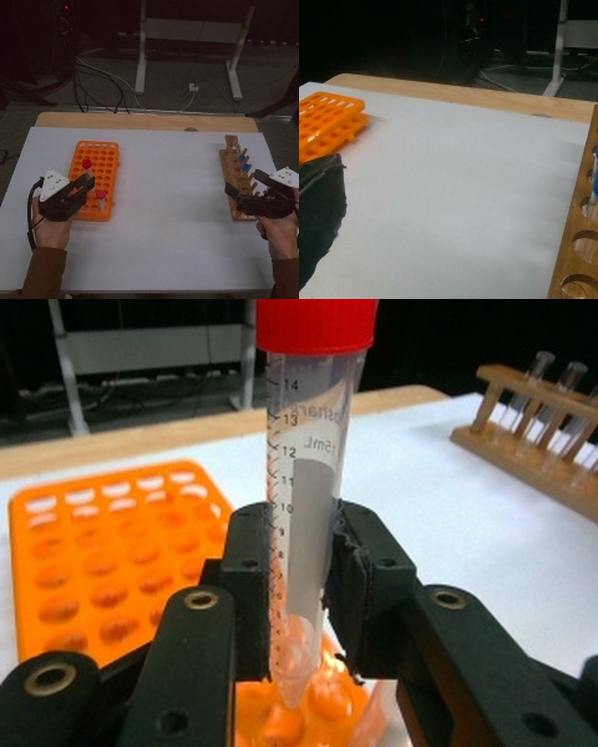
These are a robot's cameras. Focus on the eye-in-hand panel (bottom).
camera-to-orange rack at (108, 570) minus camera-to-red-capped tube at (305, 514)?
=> 0.118 metres
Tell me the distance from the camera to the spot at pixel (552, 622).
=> 0.286 metres
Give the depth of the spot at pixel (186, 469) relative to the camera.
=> 0.281 metres
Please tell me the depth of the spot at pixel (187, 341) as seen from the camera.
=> 1.633 metres
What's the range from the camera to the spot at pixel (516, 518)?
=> 0.382 metres
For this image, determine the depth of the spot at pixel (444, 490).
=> 0.403 metres
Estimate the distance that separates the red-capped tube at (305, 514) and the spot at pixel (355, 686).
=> 0.115 metres
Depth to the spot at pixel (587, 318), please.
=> 0.951 metres
